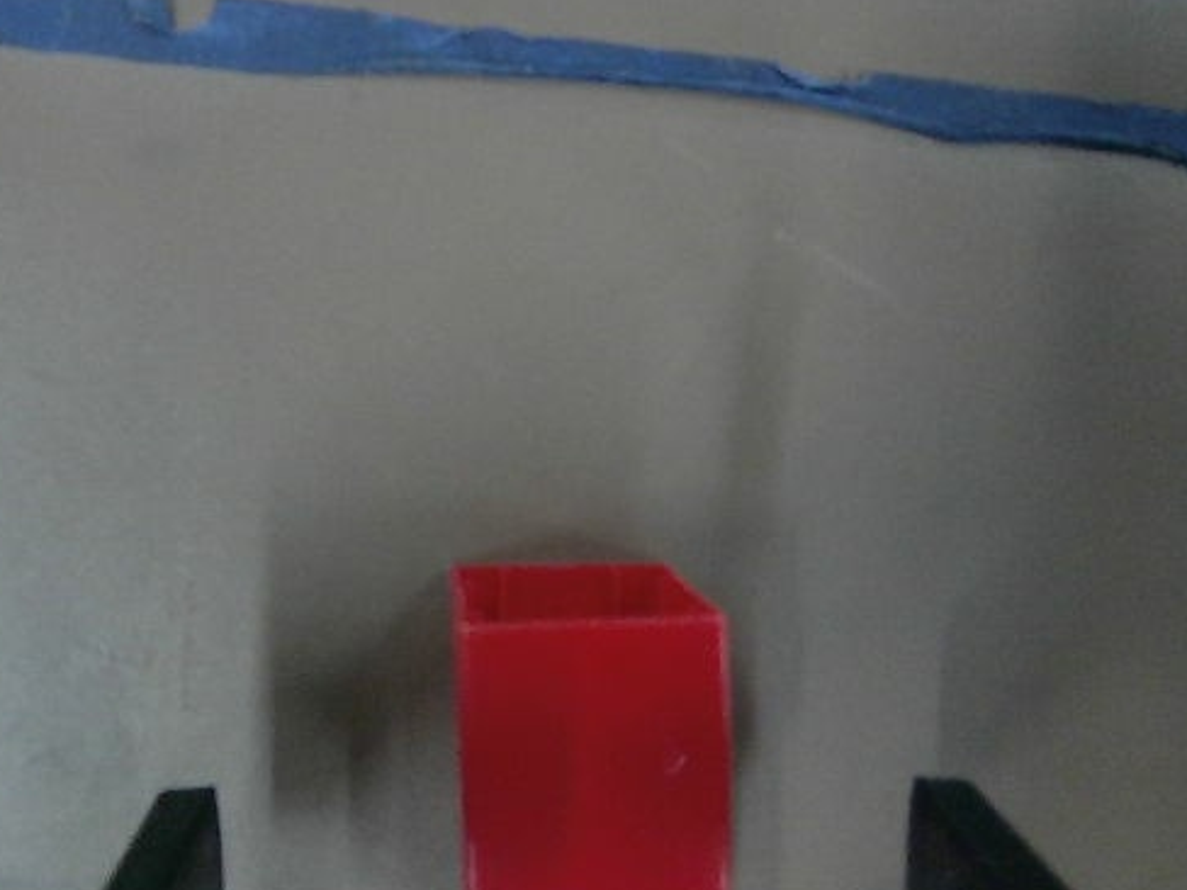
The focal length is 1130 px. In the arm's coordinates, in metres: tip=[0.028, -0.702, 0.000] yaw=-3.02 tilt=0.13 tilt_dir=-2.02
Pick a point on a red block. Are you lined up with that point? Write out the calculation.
Red block: at (592, 662)
Going straight down, the gripper lands at: (558, 811)
Gap right in the picture: about 0.001 m
Gap up in the picture: about 0.029 m
Picture right, in the arm's axes = (cos(yaw), sin(yaw)) = (cos(-3.02), sin(-3.02)) = (-0.993, -0.121)
Picture up, in the arm's axes = (-sin(yaw), cos(yaw)) = (0.121, -0.993)
Move = gap right * picture right + gap up * picture up = 0.001 * (-0.993, -0.121) + 0.029 * (0.121, -0.993) = (0.003, -0.029) m
Target = tip + move = (0.028, -0.702) + (0.003, -0.029) = (0.031, -0.731) m
Length of the move = sqrt(0.003^2 + (-0.029)^2) = 0.029 m
Lined up (within 0.02 m)? 0.029 >= 0.02, so no
